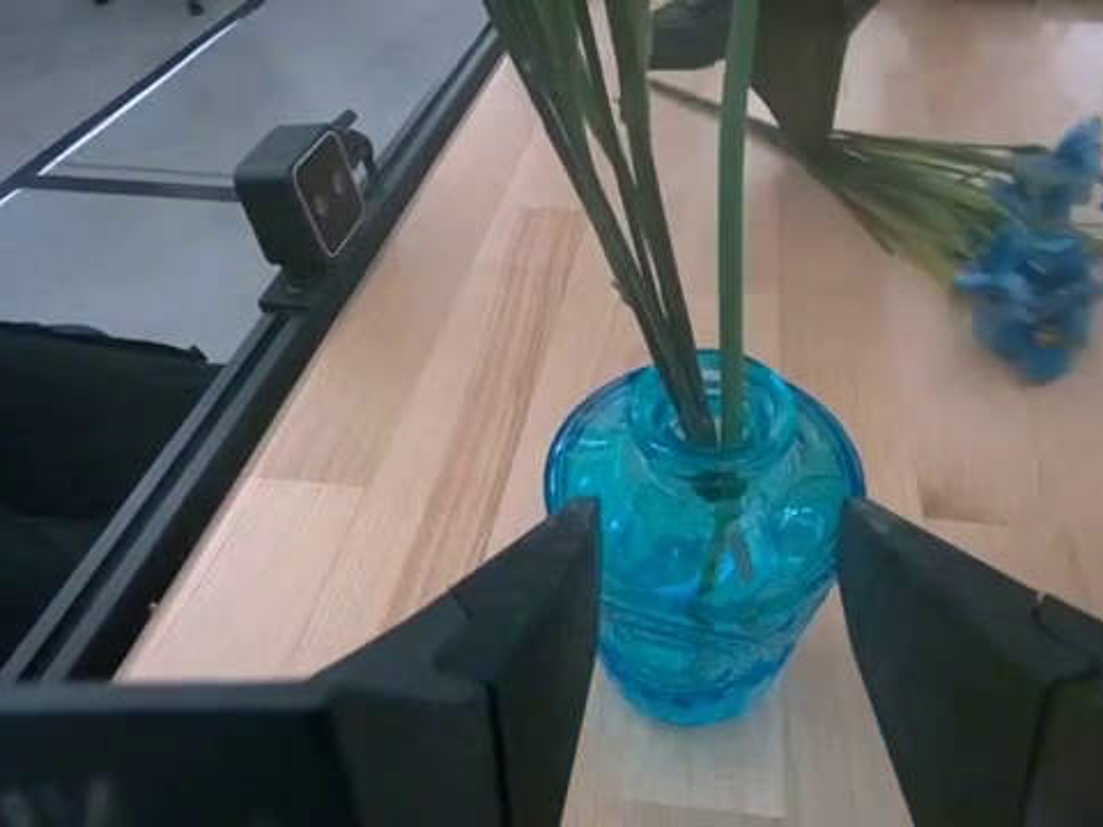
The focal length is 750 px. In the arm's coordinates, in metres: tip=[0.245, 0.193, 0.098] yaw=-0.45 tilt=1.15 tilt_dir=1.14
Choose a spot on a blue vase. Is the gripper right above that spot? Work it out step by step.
Blue vase: pixel (702, 534)
Spot straight below the gripper: (725, 619)
Error right in the picture ≈ -0.003 m
Error up in the picture ≈ 0.012 m
Picture right, in the arm's axes = (cos(yaw), sin(yaw)) = (cos(-0.45), sin(-0.45)) = (0.900, -0.435)
Picture up, in the arm's axes = (-sin(yaw), cos(yaw)) = (0.435, 0.900)
Move = error right × picture right + error up × picture up = -0.003 × (0.900, -0.435) + 0.012 × (0.435, 0.900) = (0.003, 0.012) m
Target = tip + move = (0.245, 0.193) + (0.003, 0.012) = (0.248, 0.205) m
Distance to move = √(0.003² + 0.012²) = 0.012 m
Lined up (within 0.02 m)? 0.012 < 0.02, so yes
